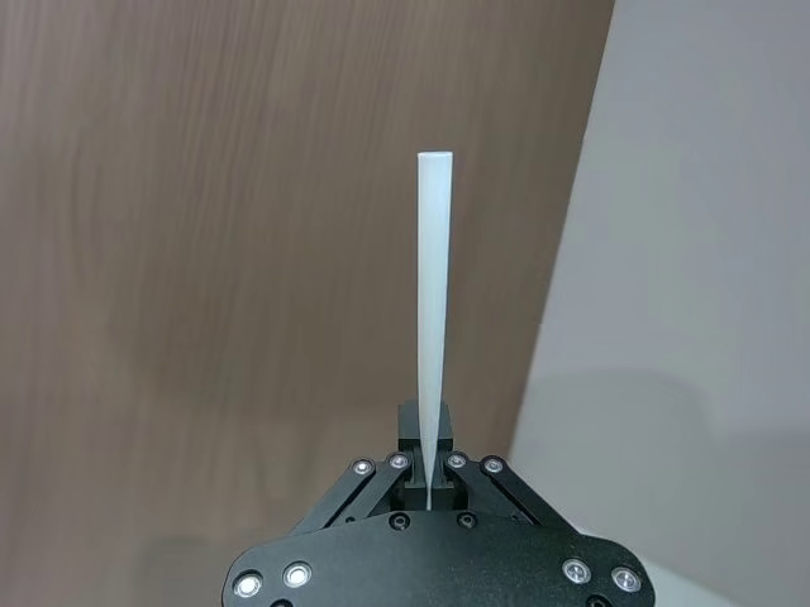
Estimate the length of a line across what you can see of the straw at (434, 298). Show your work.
Real size: about 9.4 cm
Opposite edges: (434, 152), (434, 460)
Size in pixels = 460 - 152 = 308 px
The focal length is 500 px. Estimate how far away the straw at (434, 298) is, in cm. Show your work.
Distance = focal length * real size / size in pixels = 500 * 9.4 / 308 = 15.3 cm
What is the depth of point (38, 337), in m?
0.254
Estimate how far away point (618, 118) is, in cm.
59.2
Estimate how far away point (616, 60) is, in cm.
59.7
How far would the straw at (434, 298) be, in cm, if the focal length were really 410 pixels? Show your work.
Distance = focal length * real size / size in pixels = 410 * 9.4 / 308 = 12.5 cm
